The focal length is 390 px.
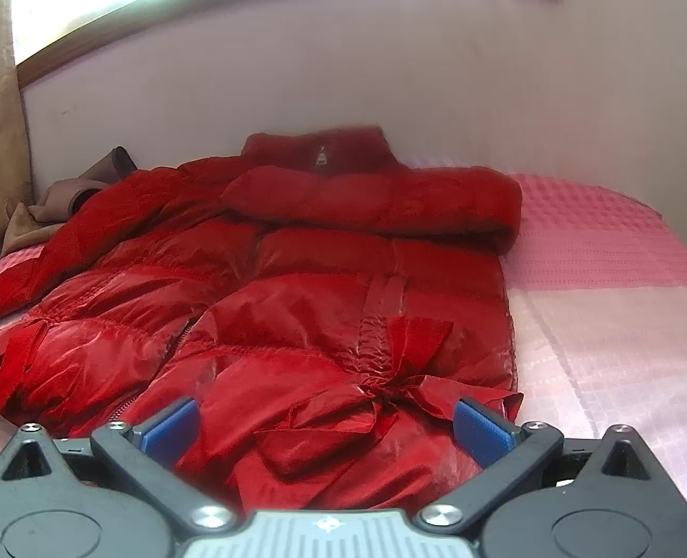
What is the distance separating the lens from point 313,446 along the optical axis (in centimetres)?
16.3

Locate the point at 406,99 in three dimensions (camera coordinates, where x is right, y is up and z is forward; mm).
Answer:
(113, 317, 624)

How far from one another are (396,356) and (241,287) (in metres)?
0.157

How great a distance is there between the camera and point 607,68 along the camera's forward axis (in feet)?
1.724

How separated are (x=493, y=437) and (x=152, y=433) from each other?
0.297ft

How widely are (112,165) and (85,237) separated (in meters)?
0.342

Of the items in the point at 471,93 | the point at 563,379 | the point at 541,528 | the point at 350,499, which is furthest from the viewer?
the point at 471,93

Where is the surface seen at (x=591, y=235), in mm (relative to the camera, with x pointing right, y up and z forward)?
(305, 59, 405)

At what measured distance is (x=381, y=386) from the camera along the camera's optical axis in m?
0.211

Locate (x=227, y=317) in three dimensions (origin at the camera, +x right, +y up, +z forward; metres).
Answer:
(-0.086, -0.028, 0.276)

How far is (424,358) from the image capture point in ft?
0.790

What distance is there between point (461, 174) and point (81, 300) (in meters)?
0.422

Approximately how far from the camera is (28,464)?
0.188 ft

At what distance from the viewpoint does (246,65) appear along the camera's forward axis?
0.611 m

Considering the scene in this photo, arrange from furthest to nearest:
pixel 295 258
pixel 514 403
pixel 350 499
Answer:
pixel 295 258 → pixel 514 403 → pixel 350 499

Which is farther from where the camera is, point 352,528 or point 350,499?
point 350,499

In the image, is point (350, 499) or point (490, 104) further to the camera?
point (490, 104)

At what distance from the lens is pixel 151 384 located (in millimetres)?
214

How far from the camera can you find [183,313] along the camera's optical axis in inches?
11.56

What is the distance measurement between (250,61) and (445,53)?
1.124 ft

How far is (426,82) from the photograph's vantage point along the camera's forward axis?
23.80 inches

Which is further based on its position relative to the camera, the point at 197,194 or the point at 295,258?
the point at 197,194

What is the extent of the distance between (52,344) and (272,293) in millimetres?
183
